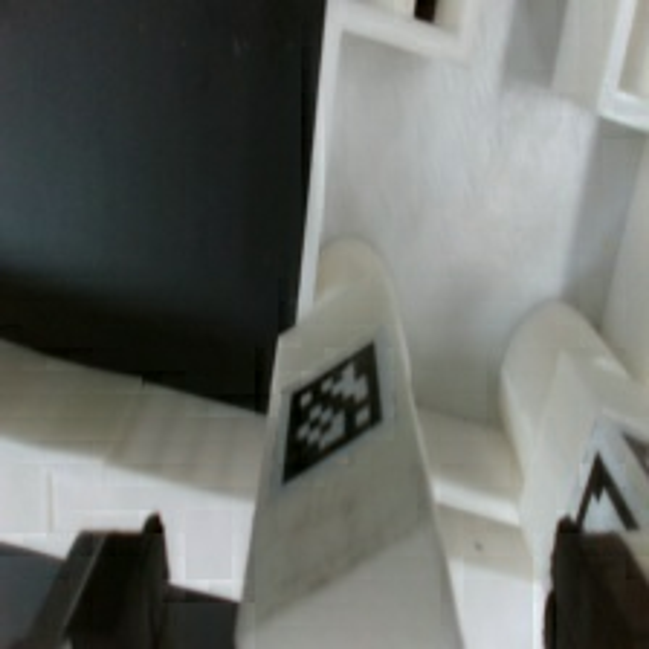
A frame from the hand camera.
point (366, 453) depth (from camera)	7.8 cm
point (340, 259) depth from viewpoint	13.5 cm
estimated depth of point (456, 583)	14.1 cm
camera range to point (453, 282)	14.7 cm
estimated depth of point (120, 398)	14.8 cm
